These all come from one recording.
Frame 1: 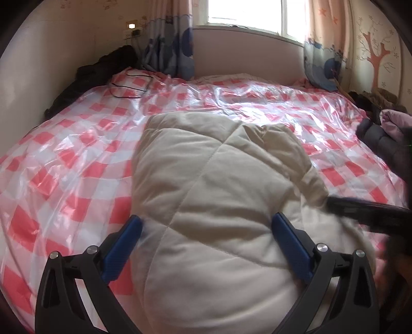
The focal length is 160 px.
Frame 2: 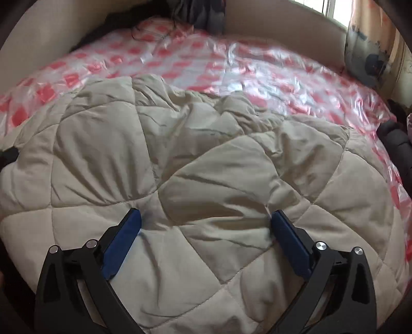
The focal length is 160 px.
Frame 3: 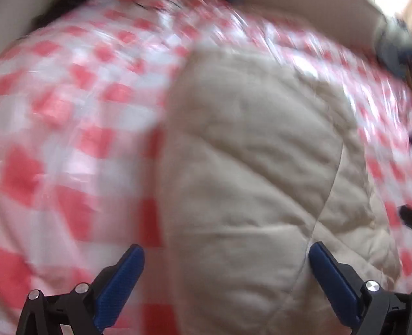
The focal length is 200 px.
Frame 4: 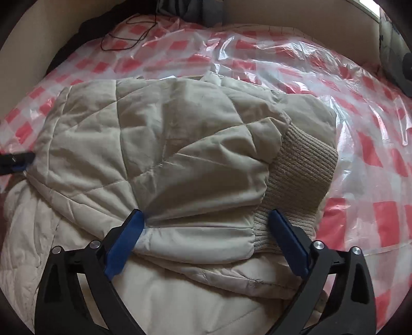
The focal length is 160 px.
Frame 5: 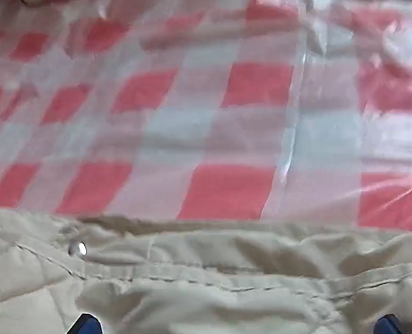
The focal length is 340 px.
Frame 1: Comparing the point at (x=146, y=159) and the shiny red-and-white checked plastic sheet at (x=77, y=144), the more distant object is the shiny red-and-white checked plastic sheet at (x=77, y=144).
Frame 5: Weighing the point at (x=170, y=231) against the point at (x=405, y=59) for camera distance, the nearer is the point at (x=170, y=231).
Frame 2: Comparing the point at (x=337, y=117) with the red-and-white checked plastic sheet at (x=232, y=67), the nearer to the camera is the point at (x=337, y=117).
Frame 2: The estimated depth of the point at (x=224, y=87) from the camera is 13.2 inches.
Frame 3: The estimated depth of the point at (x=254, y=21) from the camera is 25.4 inches.
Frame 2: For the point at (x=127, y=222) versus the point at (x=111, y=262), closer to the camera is the point at (x=111, y=262).
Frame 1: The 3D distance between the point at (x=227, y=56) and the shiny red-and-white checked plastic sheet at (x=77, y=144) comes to 38.8 inches.
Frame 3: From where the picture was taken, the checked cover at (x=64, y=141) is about 9.3 inches away.
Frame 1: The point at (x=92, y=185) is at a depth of 10.6 inches.
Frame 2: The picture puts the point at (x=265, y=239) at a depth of 3.7 inches.
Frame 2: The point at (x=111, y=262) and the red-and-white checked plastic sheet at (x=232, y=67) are 22.4 inches apart.
